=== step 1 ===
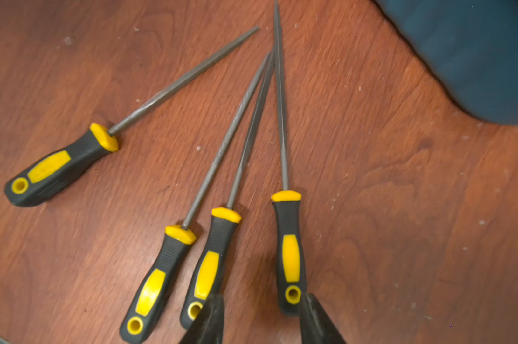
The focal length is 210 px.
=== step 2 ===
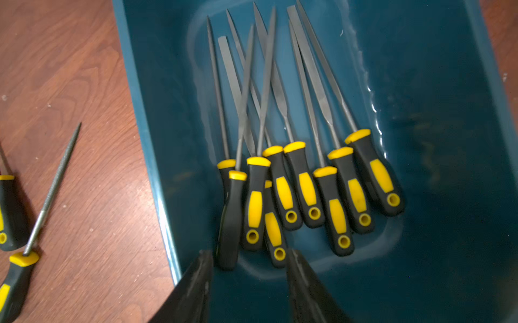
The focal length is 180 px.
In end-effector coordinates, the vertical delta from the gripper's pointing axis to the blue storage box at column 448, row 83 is 3.1 inches up.
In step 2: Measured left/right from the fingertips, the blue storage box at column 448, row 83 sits 4.1 inches to the right.
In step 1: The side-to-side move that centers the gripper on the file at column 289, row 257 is 0.4 inches to the right.
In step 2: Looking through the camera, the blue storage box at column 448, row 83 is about 3.8 inches away.
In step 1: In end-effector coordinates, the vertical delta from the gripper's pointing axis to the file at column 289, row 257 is 0.3 inches up.
